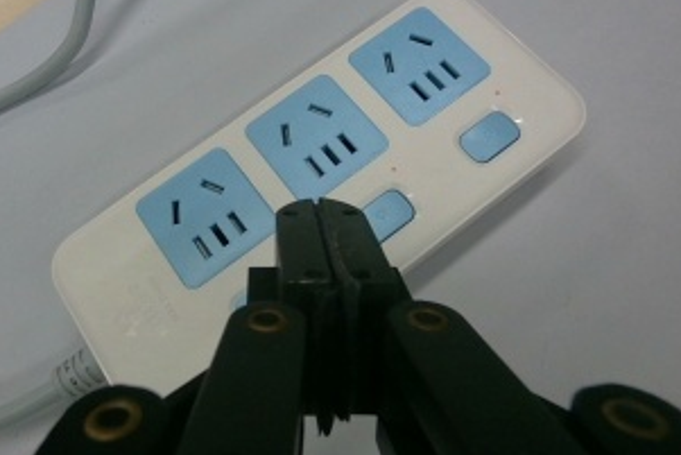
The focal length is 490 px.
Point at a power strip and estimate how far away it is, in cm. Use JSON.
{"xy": [317, 139], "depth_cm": 15.6}
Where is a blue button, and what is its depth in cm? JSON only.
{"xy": [390, 211], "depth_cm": 14.7}
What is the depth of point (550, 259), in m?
0.17
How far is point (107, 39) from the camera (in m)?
0.22
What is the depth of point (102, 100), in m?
0.20
